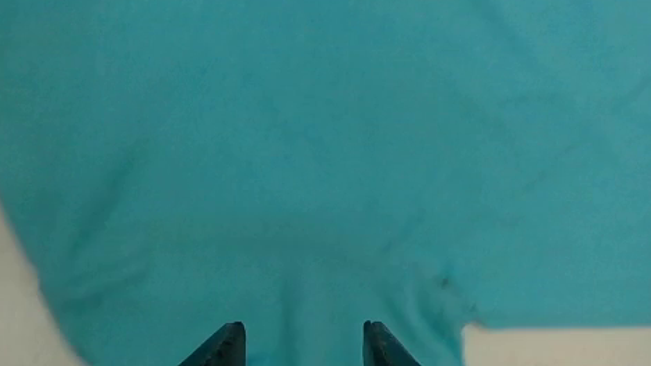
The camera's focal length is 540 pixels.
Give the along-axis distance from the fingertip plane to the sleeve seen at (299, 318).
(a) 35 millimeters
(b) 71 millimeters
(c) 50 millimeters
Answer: (b) 71 millimeters
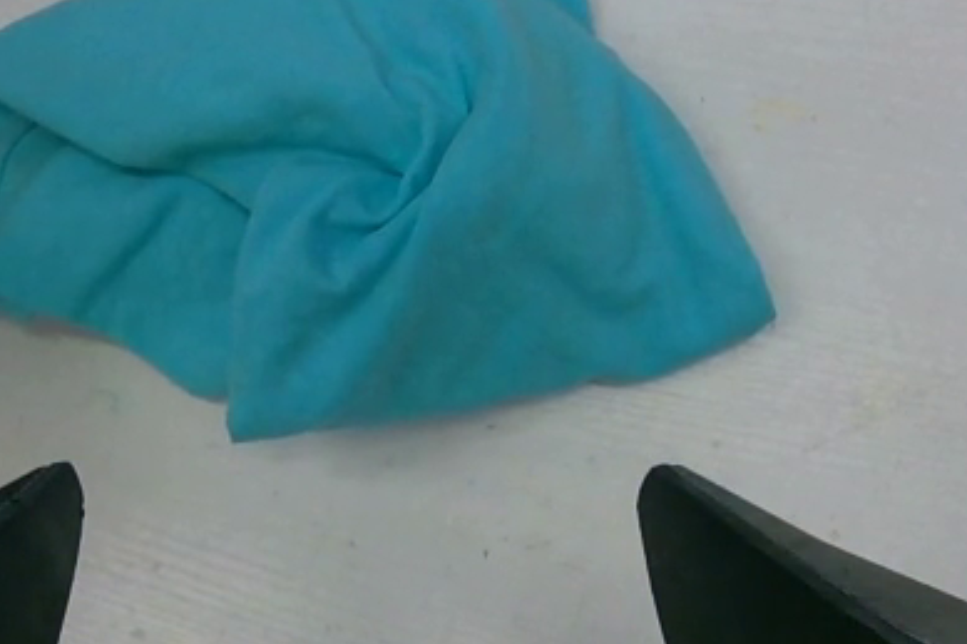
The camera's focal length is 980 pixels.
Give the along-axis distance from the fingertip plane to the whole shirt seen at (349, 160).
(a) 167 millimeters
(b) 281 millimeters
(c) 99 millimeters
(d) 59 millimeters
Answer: (a) 167 millimeters
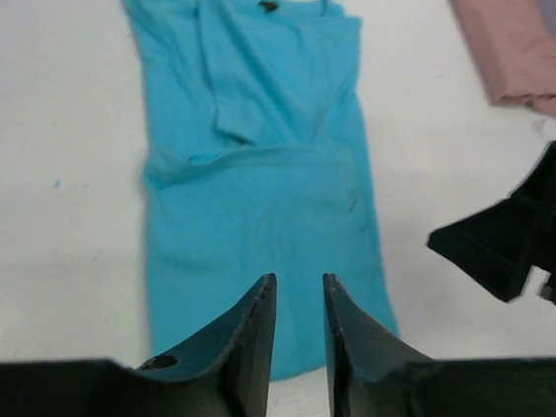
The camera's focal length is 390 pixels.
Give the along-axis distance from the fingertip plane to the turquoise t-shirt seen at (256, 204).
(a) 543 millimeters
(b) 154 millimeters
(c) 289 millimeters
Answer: (b) 154 millimeters
